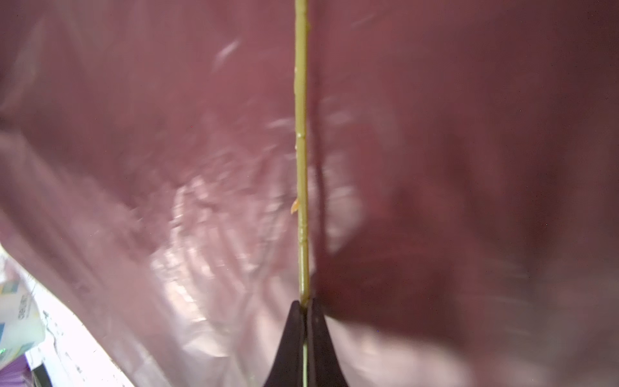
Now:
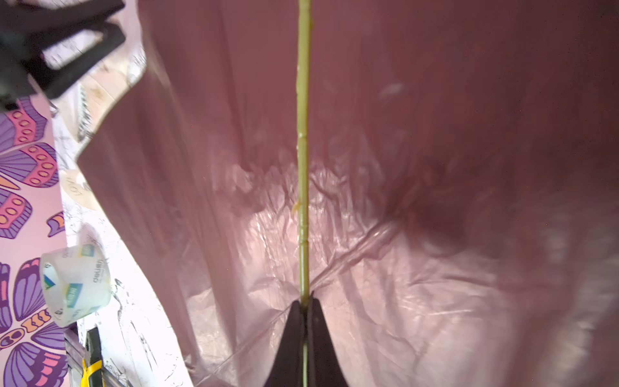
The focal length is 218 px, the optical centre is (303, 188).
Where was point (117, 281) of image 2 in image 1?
[45, 313]
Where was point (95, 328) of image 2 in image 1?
[41, 365]
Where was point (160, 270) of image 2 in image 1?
[72, 294]
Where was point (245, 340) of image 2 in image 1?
[149, 353]
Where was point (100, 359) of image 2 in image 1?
out of view
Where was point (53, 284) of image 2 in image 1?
out of view
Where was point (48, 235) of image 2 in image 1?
out of view
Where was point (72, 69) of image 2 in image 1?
out of view
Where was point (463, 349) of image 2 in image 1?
hidden
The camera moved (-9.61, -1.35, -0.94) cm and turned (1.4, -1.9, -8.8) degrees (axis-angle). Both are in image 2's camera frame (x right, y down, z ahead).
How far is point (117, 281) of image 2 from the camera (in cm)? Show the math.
Same point in image 1: (45, 313)
Lens distortion: small, but non-square pixels can throw off triangulation
Estimated depth ≈ 32.0 cm
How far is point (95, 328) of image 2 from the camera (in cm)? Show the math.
Same point in image 1: (41, 365)
Lens distortion: small, but non-square pixels can throw off triangulation
Estimated depth ≈ 37.2 cm
